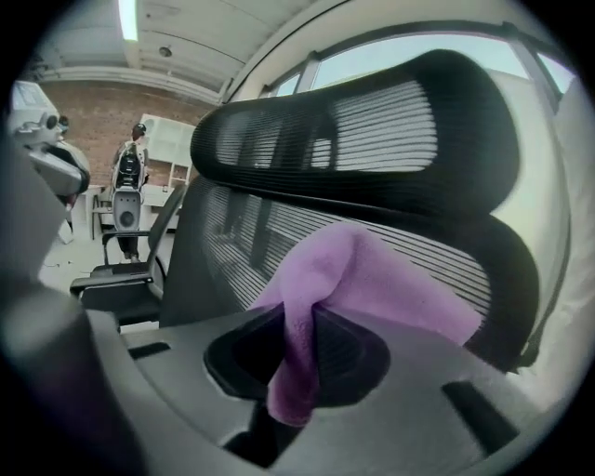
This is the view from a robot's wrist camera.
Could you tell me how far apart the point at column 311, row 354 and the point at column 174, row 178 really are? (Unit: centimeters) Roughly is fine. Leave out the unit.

292

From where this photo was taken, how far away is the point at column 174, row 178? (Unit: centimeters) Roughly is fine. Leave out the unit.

179

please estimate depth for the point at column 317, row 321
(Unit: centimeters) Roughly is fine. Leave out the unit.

9

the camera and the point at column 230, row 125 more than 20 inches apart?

no

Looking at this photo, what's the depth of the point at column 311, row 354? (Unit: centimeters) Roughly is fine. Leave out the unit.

9

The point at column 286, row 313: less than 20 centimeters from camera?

yes

